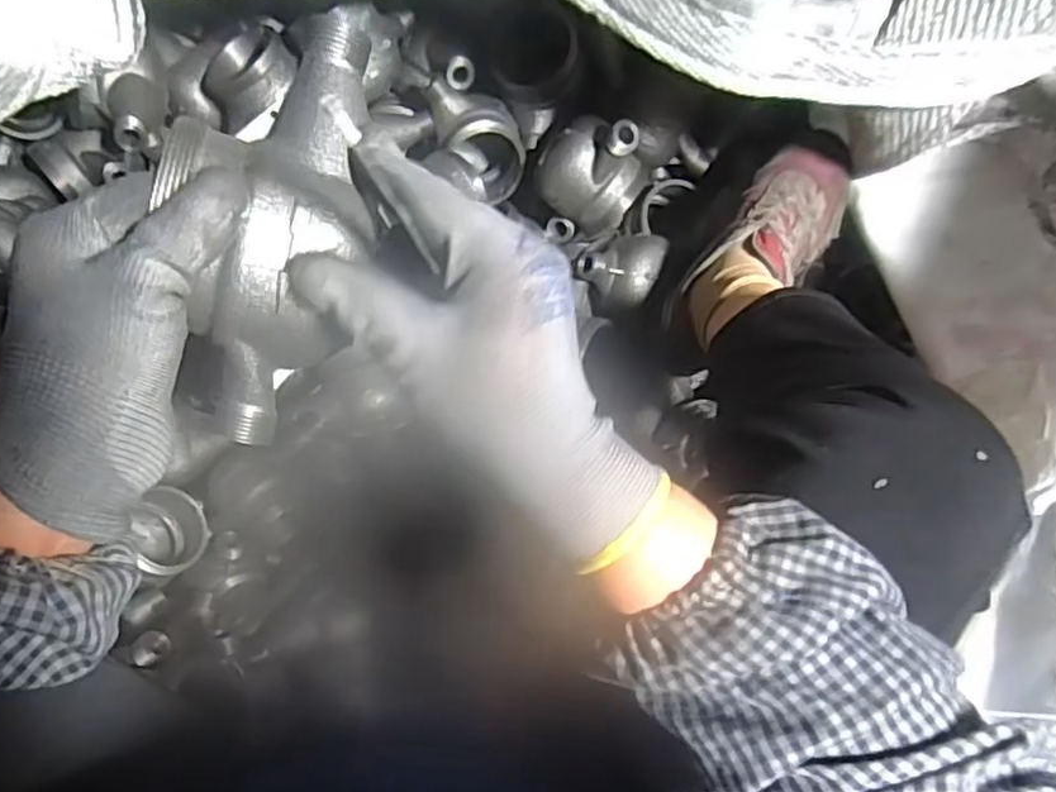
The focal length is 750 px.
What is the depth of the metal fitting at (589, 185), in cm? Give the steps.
Endpoints: (589, 116), (589, 238)
Physical size ≈ 10.6 cm
Size in the image = 238 - 116 = 122 px
Depth = focal length * physical size / size in the image = 750 * 10.6 / 122 = 65.2 cm
